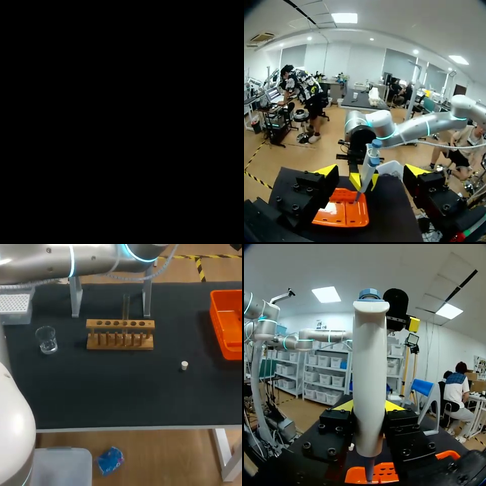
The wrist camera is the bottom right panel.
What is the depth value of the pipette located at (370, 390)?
68 millimeters
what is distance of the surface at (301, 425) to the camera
1315 millimeters
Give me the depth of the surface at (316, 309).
2761 millimeters
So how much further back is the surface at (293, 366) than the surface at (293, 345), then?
2082 millimeters
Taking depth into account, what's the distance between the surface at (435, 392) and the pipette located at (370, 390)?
447 millimeters
